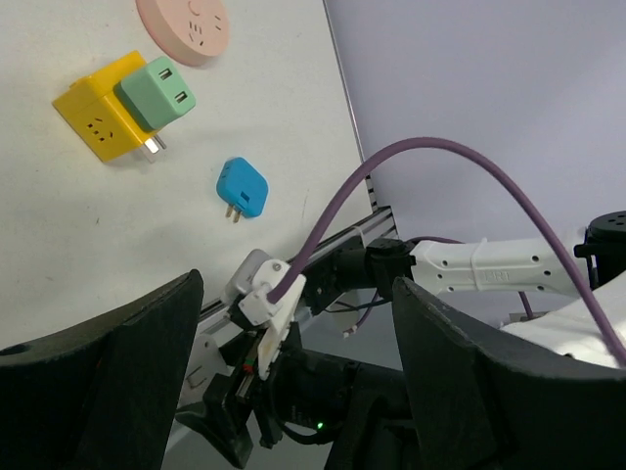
> A box must be placed so both the yellow cube socket near column 90, row 107 and the adapter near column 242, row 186 are to its left in the image. Which one should it sit just beside, the yellow cube socket near column 90, row 107 or the adapter?
the adapter
> If the robot grabbed at the view's centre and missed the yellow cube socket near column 90, row 107, on which side of the yellow cube socket near column 90, row 107 did that attempt land, right or left?
right
> If air were blown at the green plug from the outside inward toward the photo's middle, which way would the green plug be pushed, right or left?
right
> If you set aside whichever of the green plug and the round pink socket near column 190, row 29 is farther from the camera, is the round pink socket near column 190, row 29 what remains?
no
> If the camera fired its flash, would the green plug catch more of that light than the round pink socket near column 190, row 29?
yes
